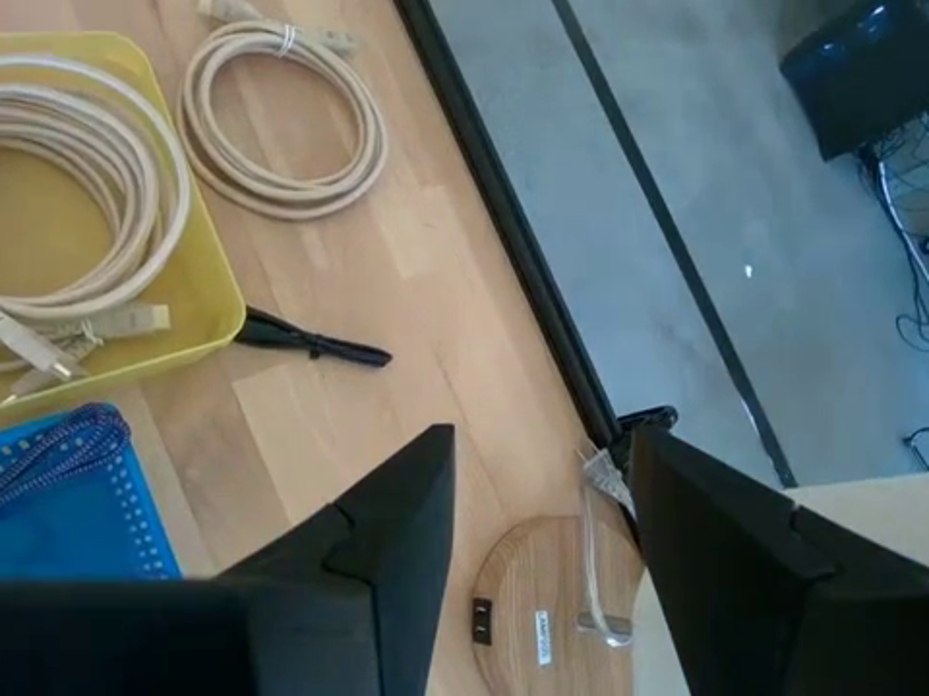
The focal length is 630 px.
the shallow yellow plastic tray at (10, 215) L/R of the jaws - left
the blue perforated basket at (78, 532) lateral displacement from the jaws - left by 22.5 centimetres
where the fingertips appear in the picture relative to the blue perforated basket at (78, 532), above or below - above
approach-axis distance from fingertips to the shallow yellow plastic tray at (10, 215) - 25.7 centimetres
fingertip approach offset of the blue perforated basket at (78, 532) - 17.2 centimetres
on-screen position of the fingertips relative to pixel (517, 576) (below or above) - above
